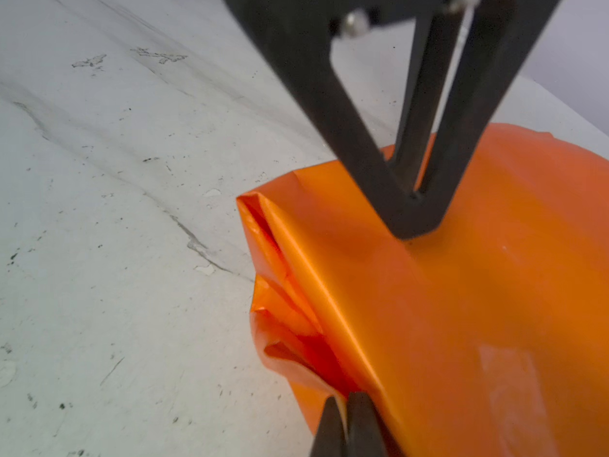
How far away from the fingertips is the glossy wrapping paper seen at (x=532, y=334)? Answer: about 6.5 cm
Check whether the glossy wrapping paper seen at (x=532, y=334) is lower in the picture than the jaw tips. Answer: no
